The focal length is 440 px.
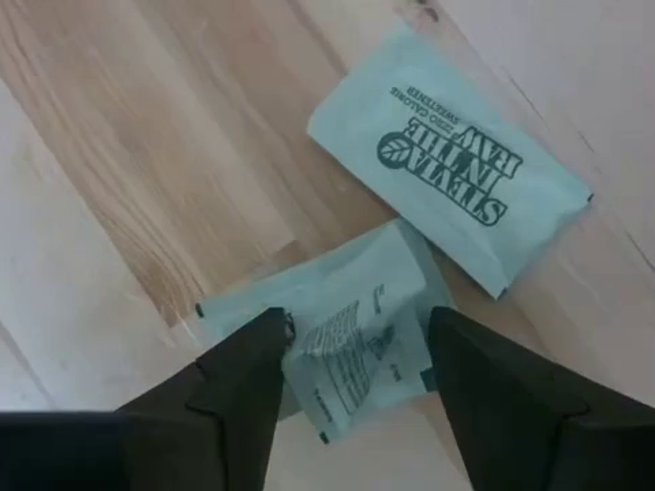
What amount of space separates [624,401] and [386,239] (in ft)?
0.18

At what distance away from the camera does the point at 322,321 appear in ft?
0.35

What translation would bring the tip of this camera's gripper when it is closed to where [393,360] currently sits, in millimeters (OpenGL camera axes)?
(8, -8, 4)

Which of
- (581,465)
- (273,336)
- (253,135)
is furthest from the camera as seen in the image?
(253,135)

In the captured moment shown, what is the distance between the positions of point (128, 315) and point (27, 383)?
0.130 ft

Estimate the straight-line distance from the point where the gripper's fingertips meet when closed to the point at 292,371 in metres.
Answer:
0.02

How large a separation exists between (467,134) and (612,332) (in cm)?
5.8

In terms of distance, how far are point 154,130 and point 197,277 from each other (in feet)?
0.14

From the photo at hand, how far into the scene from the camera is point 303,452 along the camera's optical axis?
0.12m

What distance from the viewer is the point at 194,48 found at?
0.381ft

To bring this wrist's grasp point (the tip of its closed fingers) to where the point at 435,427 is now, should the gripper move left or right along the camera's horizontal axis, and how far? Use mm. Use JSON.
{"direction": "right", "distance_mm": 20}

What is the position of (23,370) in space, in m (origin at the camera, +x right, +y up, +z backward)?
(-0.090, -0.037, -0.128)

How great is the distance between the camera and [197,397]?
6.2 centimetres

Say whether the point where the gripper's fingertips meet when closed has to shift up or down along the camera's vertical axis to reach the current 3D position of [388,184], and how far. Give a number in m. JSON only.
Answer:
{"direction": "up", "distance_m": 0.034}

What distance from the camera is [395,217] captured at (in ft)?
0.37

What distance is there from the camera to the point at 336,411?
0.342 ft

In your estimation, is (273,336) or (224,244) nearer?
(273,336)

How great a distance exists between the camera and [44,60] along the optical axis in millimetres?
122

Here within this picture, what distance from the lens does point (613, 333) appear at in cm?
10.7

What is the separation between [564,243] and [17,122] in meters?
0.15

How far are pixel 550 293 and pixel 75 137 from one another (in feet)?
0.43

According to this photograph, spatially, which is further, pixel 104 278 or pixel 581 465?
pixel 104 278

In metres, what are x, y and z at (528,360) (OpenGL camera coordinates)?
(0.035, -0.020, -0.078)

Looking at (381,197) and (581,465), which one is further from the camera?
(381,197)

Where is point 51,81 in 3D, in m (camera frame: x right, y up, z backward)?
(-0.078, 0.046, -0.122)

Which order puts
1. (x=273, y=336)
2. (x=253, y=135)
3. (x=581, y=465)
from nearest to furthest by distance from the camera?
(x=581, y=465), (x=273, y=336), (x=253, y=135)

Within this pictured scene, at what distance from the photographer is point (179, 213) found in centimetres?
11.9
